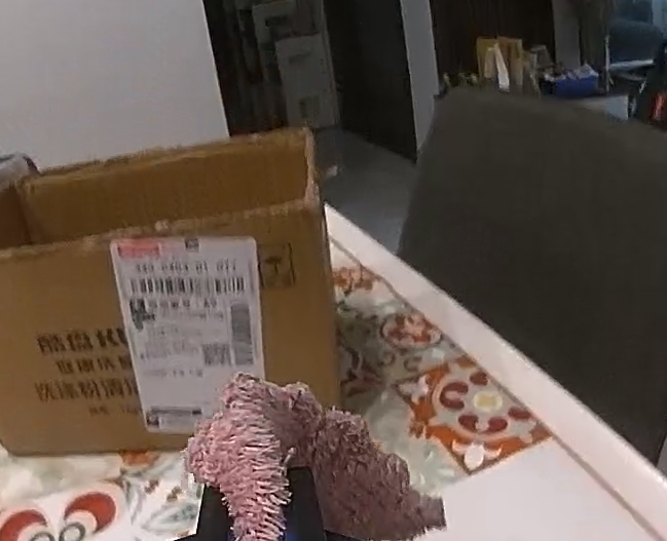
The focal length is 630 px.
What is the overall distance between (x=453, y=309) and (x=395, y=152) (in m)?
2.863

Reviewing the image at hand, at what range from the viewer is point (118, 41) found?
139.7 centimetres

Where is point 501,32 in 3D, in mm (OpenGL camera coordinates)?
(753, 1048, -2595)

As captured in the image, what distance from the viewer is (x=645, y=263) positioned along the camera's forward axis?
409 millimetres

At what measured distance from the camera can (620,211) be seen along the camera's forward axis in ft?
1.423

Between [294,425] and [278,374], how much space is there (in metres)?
0.205

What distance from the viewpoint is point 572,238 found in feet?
1.556

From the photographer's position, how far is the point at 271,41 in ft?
11.663

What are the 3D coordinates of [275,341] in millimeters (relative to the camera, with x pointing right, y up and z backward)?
(-29, -36, -325)

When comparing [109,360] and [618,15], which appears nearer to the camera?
[109,360]

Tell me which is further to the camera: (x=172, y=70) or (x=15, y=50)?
(x=172, y=70)

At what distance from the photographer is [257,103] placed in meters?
3.755

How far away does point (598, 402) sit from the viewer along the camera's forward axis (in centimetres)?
42.7

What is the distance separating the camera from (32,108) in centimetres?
137.1

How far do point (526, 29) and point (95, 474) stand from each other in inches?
109.36

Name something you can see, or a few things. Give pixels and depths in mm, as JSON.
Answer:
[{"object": "mauve cloth", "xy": [363, 476], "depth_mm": 146}]

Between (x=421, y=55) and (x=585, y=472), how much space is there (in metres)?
2.592

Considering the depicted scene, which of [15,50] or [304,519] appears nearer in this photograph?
[304,519]
